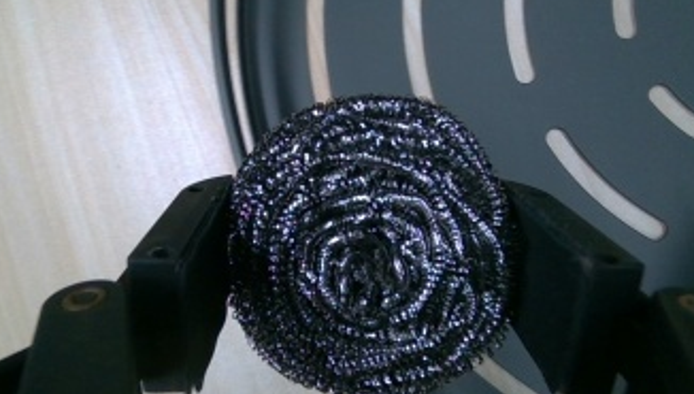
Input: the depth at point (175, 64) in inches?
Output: Point (175, 64) sits about 7.7 inches away.
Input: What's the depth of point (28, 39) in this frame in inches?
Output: Looks like 7.9 inches.
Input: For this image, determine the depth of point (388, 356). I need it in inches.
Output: Around 2.8 inches.
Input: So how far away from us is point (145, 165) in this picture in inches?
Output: It's about 7.8 inches away.
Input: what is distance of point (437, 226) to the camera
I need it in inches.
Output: Estimated at 2.7 inches.
